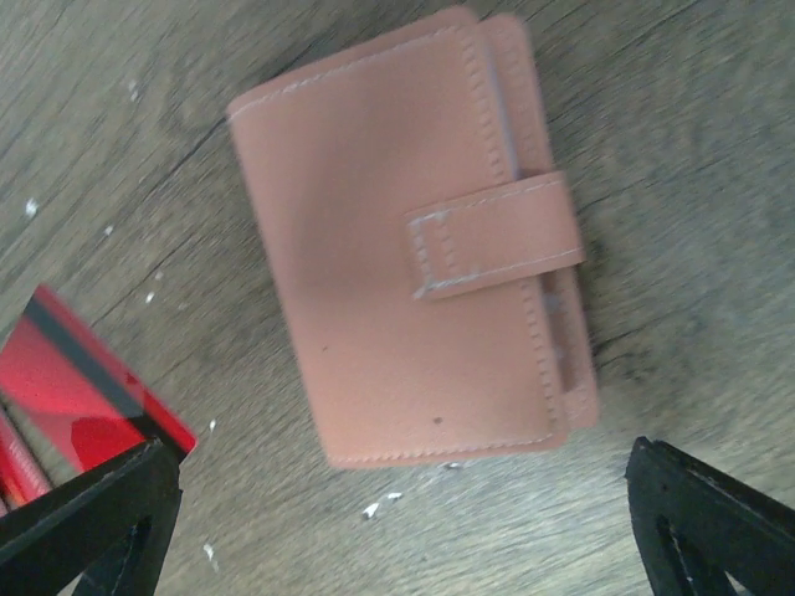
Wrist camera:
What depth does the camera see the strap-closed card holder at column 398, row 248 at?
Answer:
Roughly 11.9 cm from the viewpoint.
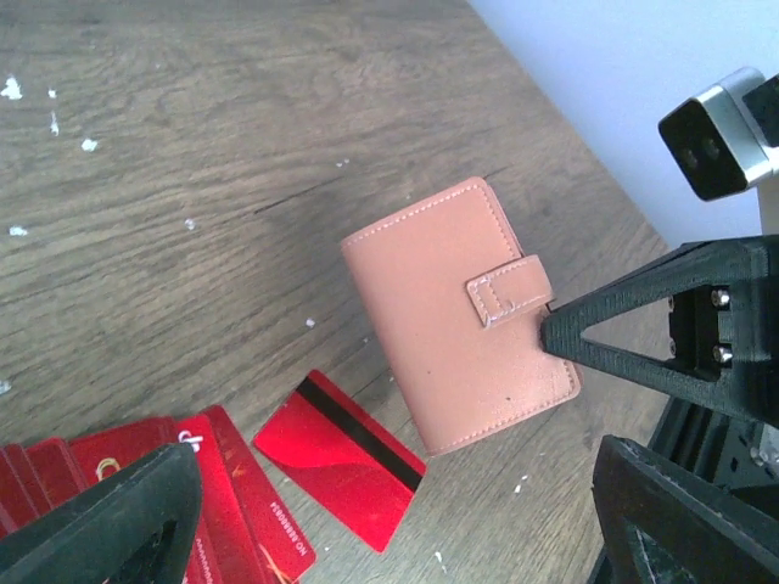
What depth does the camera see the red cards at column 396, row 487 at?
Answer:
Roughly 25.3 cm from the viewpoint.
